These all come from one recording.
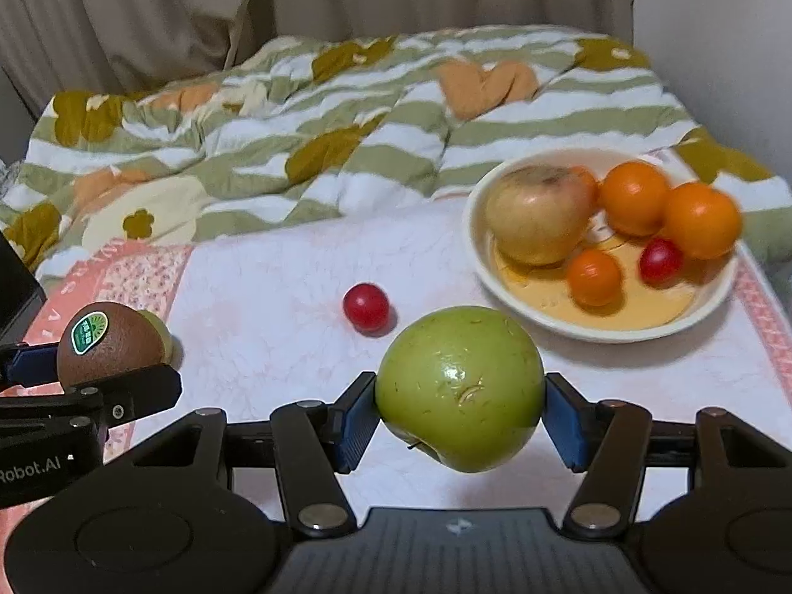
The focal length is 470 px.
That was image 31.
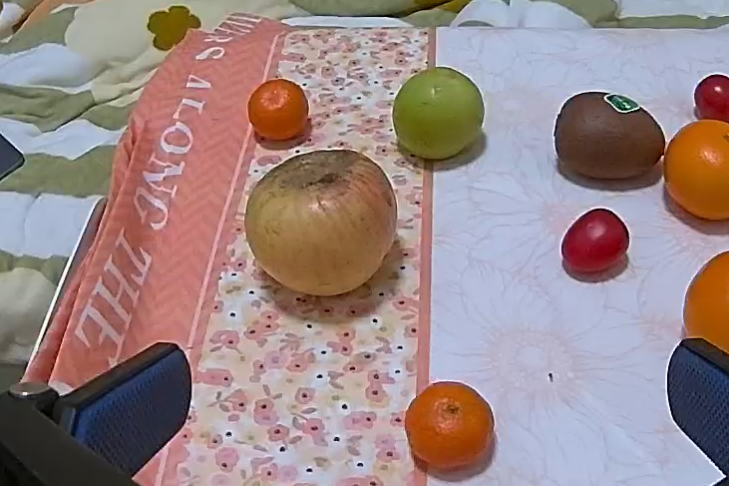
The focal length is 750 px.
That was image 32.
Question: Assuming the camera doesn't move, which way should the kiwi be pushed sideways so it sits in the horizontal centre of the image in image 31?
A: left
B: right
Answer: B: right

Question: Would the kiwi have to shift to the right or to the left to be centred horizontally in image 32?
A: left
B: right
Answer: A: left

